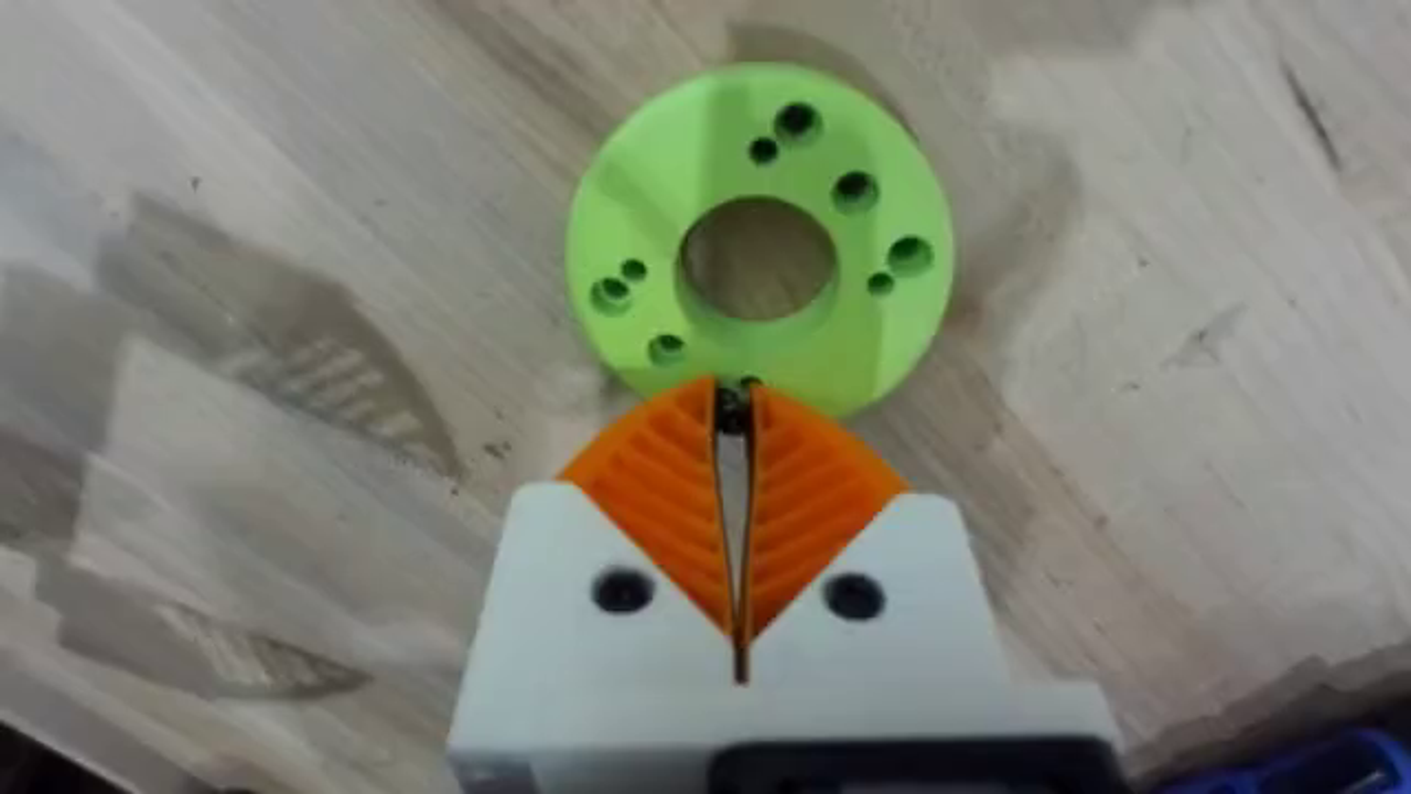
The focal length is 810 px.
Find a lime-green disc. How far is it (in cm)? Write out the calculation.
Position in the image: (761, 131)
Edges: (572, 214), (954, 254)
Size in pixels = sqrt((954 - 572)^2 + (254 - 214)^2) = 384 px
True size: about 9.4 cm
Distance from the camera = focal length * true size / size in pixels = 810 * 9.4 / 384 = 19.8 cm
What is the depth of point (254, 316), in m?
0.219
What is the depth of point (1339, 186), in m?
0.186
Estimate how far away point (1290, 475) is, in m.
0.224
